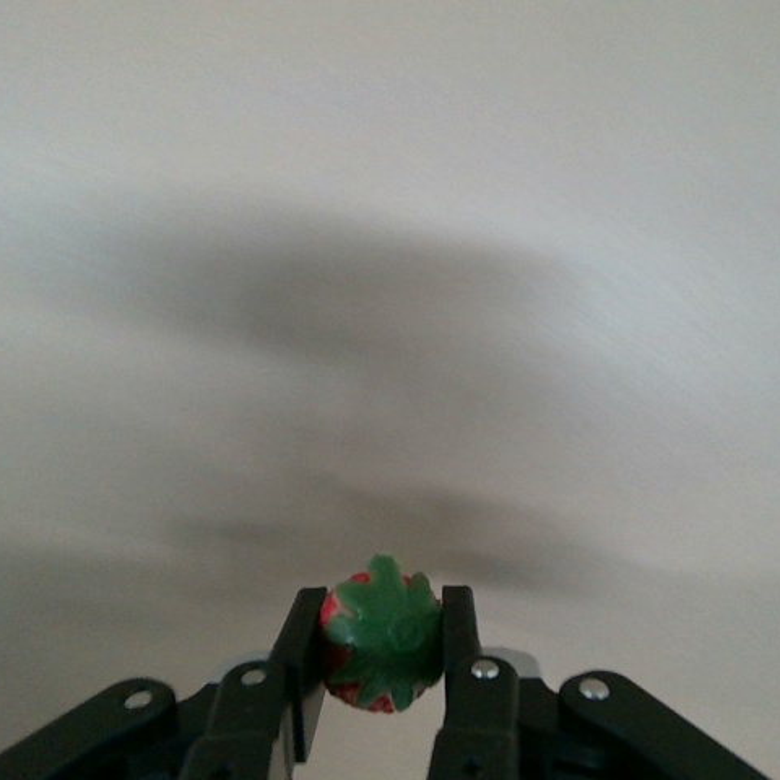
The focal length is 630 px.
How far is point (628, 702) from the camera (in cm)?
10.5
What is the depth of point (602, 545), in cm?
20.1
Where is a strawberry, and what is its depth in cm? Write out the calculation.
Position in the image: (381, 616)
Edges: (377, 556), (382, 710)
Size in the image = √((382 - 377)² + (710 - 556)²) = 154 px
Physical size ≈ 3.4 cm
Distance = focal length × physical size / size in the image = 630 × 3.4 / 154 = 13.9 cm
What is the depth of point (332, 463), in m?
0.201
